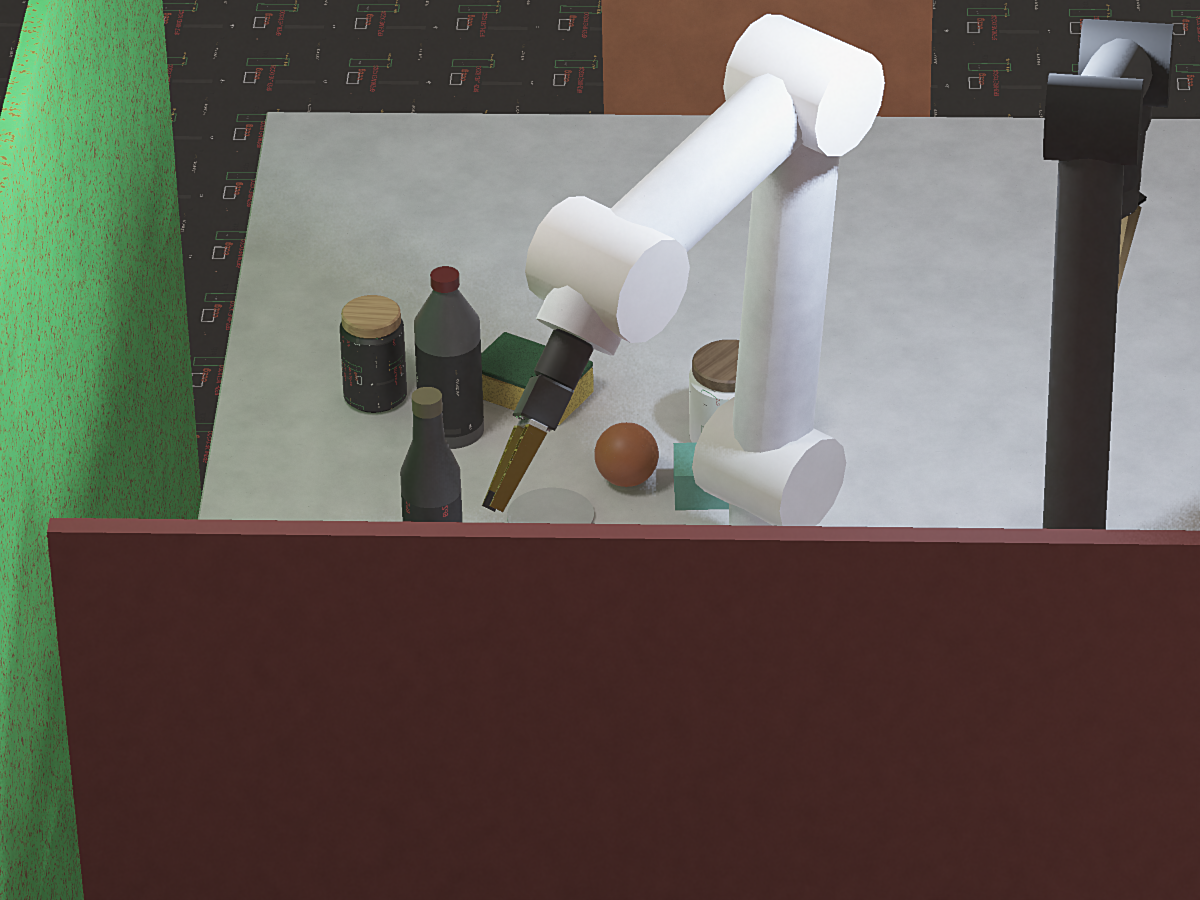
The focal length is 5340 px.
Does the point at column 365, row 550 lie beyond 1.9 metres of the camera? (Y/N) Y
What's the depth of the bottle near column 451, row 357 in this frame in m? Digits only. 5.50
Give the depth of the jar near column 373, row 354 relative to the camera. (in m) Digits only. 5.57
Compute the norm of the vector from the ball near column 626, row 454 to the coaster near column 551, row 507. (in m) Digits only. 0.09
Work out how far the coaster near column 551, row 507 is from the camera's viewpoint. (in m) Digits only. 5.48
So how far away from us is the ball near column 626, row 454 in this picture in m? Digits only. 5.47
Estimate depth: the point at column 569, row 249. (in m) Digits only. 4.92
